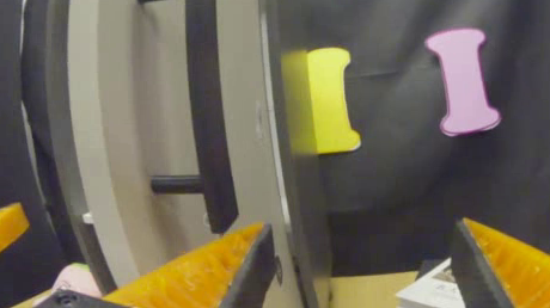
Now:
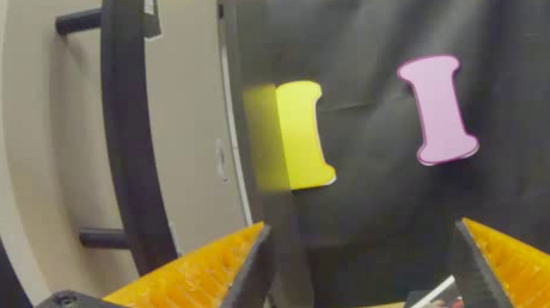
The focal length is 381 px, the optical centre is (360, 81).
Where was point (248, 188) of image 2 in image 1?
[281, 149]
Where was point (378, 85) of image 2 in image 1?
[405, 54]
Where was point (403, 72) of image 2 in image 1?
[430, 43]
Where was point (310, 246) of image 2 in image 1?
[332, 210]
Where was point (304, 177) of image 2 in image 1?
[330, 142]
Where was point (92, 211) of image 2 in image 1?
[163, 163]
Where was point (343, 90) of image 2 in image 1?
[371, 57]
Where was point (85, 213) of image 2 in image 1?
[157, 165]
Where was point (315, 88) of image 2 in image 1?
[343, 55]
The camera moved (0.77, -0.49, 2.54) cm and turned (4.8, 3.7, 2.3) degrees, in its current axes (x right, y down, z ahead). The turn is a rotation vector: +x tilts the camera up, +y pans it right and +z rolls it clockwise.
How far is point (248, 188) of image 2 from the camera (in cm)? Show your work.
Same point in image 1: (281, 149)
Lens distortion: too large to triangulate
Depth by eye: about 39.2 cm
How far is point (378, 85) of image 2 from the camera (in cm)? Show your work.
Same point in image 1: (405, 54)
Lens distortion: small
Corrected for the turn = (405, 54) rotated by (-4.8, -3.7, -2.3) degrees = (380, 85)
Shift in x = 380 - 378 = 2 px, too small to triangulate
Depth by eye: about 90.9 cm
